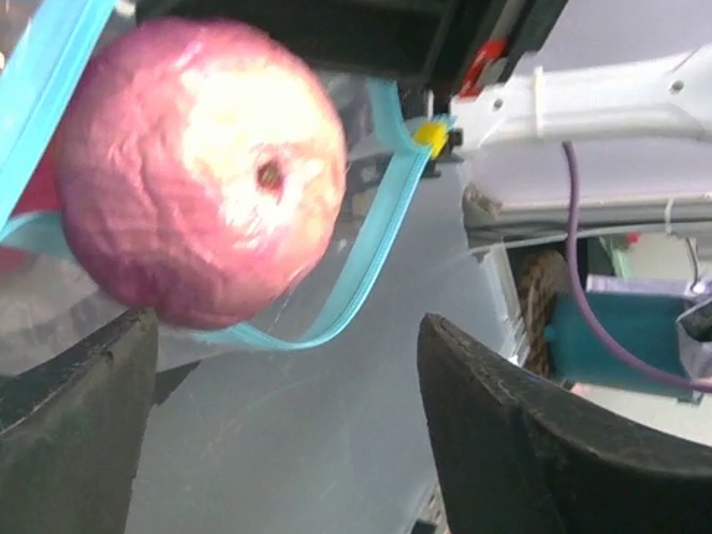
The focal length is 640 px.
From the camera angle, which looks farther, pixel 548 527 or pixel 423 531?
pixel 423 531

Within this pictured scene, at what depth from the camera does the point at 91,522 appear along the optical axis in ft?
0.351

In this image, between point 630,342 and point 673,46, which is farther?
point 630,342

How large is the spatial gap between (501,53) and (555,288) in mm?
1389

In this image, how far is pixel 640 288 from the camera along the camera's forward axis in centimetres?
130.6

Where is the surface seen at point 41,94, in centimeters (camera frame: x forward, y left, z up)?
(11.3, 5.9, 3.2)

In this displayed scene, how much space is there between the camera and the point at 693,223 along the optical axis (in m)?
0.773

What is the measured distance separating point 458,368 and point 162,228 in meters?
0.068

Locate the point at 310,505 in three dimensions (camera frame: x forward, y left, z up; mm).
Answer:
(610, 45, -227)

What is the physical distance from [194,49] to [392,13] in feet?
0.197

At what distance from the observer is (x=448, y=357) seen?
0.419 feet

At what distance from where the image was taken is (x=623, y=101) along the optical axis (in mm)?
466

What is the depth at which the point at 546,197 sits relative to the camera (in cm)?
87.1

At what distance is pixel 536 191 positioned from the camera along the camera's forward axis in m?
0.875

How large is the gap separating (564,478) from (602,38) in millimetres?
747

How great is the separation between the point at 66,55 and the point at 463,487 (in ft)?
0.360

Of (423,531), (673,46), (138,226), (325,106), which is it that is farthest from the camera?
(423,531)

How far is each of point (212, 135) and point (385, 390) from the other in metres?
0.614

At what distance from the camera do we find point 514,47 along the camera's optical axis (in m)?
0.171

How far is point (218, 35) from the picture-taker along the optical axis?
14.7 centimetres

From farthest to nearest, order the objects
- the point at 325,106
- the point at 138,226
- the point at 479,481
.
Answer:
the point at 325,106, the point at 138,226, the point at 479,481

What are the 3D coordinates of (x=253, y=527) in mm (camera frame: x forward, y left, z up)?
(543, 89, -223)
